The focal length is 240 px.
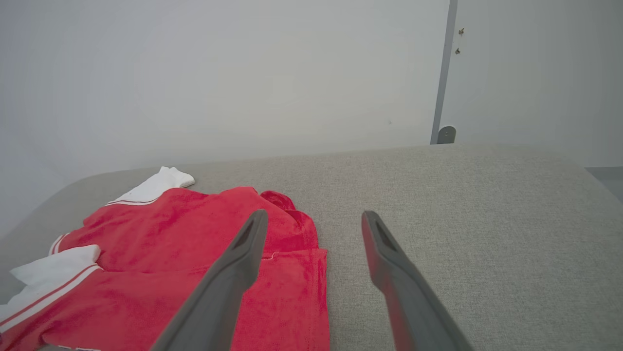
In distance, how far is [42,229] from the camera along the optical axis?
0.45 meters

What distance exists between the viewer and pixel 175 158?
2.495 feet

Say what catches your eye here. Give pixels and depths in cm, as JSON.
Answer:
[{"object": "wall", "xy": [243, 73], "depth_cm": 56.8}]

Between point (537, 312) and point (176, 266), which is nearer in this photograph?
point (537, 312)

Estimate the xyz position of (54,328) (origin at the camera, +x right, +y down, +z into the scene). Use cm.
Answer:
(-28.1, 17.0, 24.2)

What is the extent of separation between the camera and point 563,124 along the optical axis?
0.62m

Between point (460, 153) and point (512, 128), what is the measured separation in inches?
16.73

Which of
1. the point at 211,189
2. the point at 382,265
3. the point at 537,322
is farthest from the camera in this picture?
the point at 211,189

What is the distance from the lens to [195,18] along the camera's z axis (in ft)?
1.65

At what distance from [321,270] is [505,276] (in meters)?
0.18

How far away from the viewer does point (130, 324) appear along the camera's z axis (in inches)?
9.55

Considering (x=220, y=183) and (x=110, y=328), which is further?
(x=220, y=183)

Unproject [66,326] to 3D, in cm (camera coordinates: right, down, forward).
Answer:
(-26.5, 16.7, 24.2)

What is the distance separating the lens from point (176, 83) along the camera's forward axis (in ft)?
1.98

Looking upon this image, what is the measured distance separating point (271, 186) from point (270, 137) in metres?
0.31

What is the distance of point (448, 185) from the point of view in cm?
32.9

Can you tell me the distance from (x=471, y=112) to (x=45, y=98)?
48.92 inches

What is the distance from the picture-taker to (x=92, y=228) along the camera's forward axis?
1.204ft
